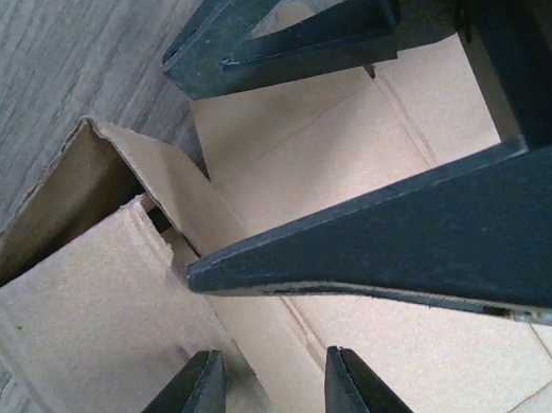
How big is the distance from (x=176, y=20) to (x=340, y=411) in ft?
0.568

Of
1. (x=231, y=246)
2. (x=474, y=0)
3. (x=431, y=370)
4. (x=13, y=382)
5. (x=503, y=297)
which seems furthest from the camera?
(x=431, y=370)

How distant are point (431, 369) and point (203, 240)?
0.486ft

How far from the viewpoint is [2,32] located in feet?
0.585

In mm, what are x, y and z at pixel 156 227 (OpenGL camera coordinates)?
(-29, -5, -100)

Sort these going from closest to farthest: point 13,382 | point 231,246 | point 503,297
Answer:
point 503,297 < point 231,246 < point 13,382

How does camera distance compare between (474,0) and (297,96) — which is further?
(297,96)

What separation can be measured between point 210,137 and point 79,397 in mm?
121

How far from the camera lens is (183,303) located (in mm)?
95

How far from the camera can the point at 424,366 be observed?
7.76 inches

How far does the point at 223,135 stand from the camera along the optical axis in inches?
7.42

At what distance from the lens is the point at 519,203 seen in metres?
0.046

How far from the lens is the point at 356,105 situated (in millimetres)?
195

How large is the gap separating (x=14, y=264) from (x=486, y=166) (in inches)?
4.26

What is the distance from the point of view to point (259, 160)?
0.624 feet

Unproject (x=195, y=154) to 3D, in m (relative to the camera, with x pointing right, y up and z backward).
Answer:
(-0.036, 0.023, -0.187)

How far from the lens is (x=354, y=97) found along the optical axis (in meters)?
0.195

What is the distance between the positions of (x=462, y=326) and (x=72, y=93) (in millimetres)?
210

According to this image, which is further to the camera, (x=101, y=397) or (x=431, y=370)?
(x=431, y=370)

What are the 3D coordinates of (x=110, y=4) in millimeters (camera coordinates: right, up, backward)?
(-73, 89, -184)

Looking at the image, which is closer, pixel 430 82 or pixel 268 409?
pixel 268 409

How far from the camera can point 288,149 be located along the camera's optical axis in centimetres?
19.2

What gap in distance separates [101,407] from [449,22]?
0.132m
